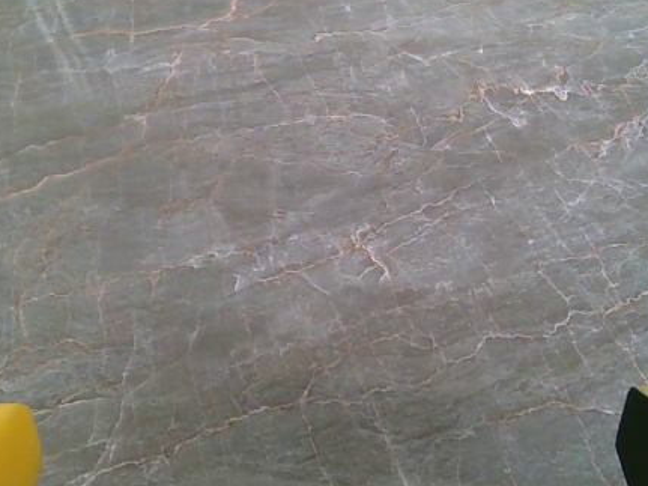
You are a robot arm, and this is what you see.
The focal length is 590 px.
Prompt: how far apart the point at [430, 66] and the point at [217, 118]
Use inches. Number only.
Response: 3.7

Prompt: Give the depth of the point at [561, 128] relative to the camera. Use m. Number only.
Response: 0.226

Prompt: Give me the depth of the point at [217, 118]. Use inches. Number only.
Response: 9.6

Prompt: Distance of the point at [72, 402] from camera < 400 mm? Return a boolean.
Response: True

